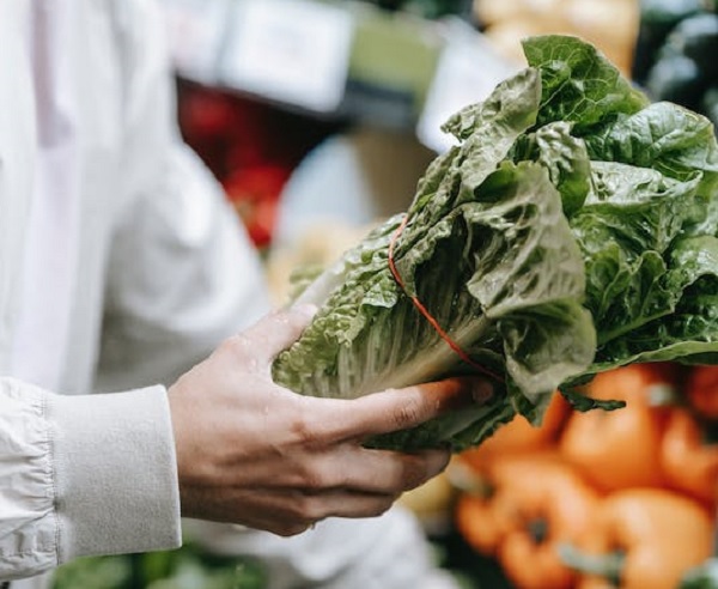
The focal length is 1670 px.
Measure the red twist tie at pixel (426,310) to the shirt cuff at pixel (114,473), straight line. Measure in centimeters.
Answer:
Approximately 19.6cm
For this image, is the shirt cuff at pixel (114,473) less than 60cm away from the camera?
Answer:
No
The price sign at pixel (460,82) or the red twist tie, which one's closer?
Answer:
The red twist tie
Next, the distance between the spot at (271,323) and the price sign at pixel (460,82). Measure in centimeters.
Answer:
Approximately 73.8cm
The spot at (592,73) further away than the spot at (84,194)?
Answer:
No
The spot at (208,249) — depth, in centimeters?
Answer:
Approximately 141.8cm
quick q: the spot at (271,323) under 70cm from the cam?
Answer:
No
